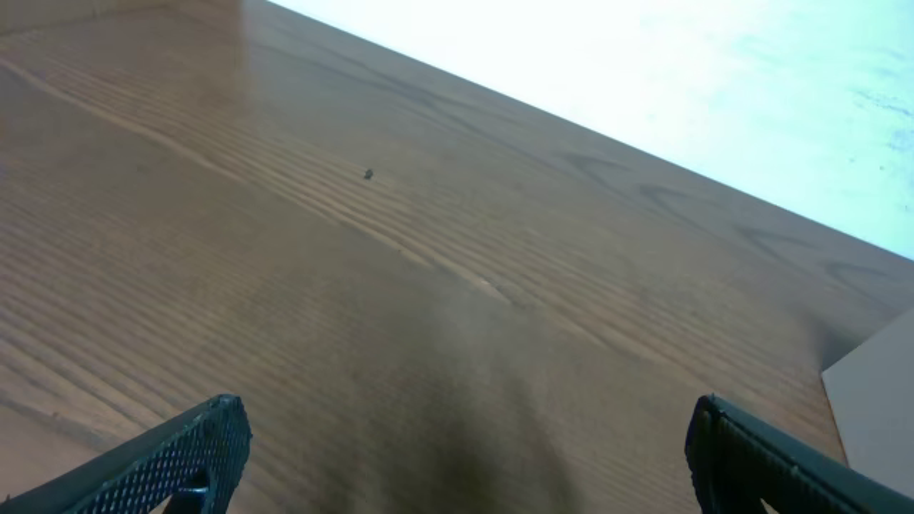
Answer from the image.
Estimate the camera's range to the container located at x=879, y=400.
296 mm

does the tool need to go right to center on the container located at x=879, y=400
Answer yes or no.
Yes

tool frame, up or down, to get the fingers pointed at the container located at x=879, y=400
Down

